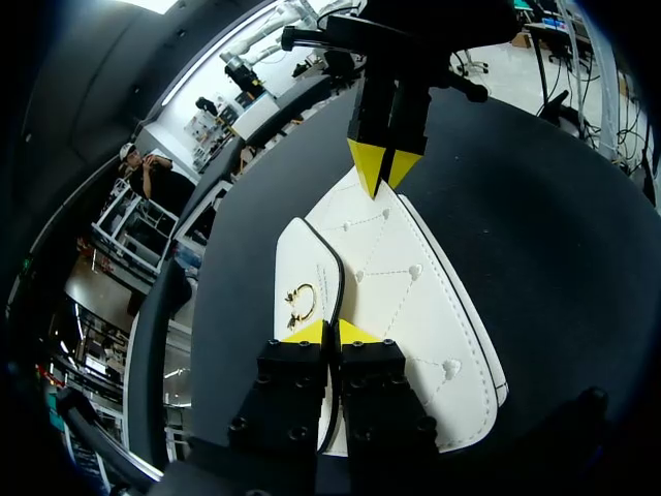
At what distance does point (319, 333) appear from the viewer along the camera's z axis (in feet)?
0.323

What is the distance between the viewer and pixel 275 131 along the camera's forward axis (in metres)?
1.288

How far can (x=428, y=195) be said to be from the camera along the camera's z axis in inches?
8.18

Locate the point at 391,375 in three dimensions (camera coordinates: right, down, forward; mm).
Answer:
(23, 48, 68)

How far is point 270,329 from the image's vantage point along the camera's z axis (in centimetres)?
24.2

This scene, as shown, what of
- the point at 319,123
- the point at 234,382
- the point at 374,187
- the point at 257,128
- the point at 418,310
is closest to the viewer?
the point at 418,310

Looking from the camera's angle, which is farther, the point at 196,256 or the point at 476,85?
the point at 196,256

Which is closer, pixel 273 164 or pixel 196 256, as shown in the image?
pixel 273 164

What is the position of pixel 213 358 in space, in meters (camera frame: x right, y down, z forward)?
(-0.188, 0.181, 0.282)

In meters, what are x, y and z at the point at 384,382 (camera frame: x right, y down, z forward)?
(0.020, 0.050, 0.066)

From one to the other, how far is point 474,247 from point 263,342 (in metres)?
0.245

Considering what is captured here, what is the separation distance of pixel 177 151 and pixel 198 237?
448.0cm

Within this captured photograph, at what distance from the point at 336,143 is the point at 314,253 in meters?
0.320

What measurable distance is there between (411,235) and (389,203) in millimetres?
34

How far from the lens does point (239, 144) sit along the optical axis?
1.729 metres

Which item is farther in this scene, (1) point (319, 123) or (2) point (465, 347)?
(1) point (319, 123)

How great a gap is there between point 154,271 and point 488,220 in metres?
3.335

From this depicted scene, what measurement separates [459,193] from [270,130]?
4.593ft

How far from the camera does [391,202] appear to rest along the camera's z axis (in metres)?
0.131

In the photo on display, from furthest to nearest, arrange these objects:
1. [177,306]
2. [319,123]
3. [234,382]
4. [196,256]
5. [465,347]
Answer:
[196,256], [177,306], [319,123], [234,382], [465,347]

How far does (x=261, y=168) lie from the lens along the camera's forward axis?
2.017 ft

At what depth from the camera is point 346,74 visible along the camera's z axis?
3.314 metres

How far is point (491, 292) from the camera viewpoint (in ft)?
0.419
